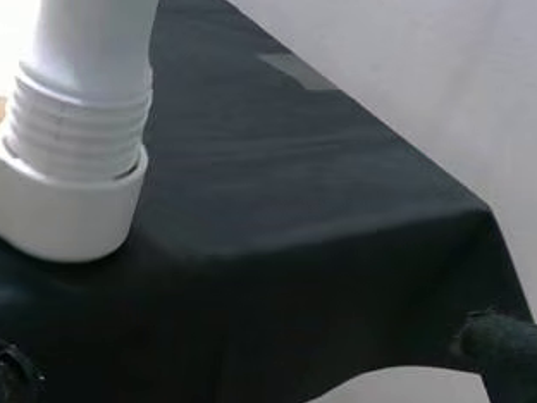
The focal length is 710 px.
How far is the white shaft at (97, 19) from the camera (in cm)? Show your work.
Real size ≈ 3.7 cm
Endpoints: (40, 10), (150, 28)
Size in pixels = √((150 − 40)² + (28 − 10)²) = 111 px
Distance = focal length × real size ÷ size in pixels = 710 × 3.7 ÷ 111 = 23.7 cm
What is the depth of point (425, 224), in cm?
40.7
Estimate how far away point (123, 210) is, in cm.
27.3
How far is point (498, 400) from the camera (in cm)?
9.6
